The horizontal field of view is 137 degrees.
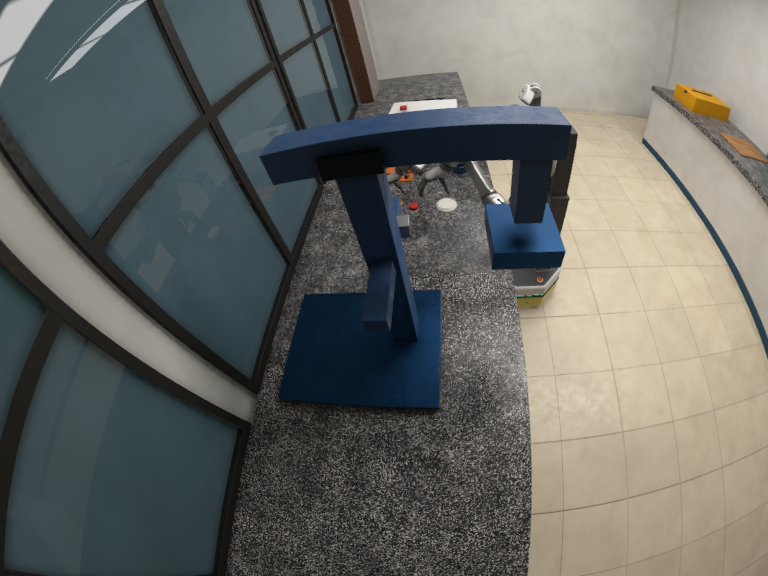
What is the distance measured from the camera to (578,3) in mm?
2577

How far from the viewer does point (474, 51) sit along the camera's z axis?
356.7 centimetres

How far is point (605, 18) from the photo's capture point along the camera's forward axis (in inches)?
102.87

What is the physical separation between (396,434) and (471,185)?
1.39 metres

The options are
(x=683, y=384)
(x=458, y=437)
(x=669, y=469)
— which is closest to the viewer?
(x=458, y=437)

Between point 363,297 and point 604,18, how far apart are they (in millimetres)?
5143

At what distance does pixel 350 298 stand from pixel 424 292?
0.32 meters

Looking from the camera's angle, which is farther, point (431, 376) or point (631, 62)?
point (631, 62)

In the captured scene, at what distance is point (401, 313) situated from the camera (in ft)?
3.42

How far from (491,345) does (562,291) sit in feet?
4.80

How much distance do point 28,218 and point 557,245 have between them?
3.978 feet

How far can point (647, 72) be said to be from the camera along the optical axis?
3.02 m

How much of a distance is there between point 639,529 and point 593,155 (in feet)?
12.80

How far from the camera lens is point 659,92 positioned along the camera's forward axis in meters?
2.45

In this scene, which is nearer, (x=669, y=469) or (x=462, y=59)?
(x=669, y=469)

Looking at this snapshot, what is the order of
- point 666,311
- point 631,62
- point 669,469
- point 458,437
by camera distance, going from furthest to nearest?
1. point 631,62
2. point 666,311
3. point 669,469
4. point 458,437

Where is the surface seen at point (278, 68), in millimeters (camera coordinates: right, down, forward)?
(-553, -1151, 1355)

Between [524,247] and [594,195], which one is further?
[594,195]

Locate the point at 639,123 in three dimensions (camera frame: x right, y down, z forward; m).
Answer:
(4.144, -2.668, 3.579)

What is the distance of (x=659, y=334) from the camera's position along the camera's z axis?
1815 millimetres

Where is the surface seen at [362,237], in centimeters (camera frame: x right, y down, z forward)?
(-5.2, -12.3, 77.5)

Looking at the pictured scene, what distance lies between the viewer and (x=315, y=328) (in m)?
1.33

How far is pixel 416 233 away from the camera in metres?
1.60
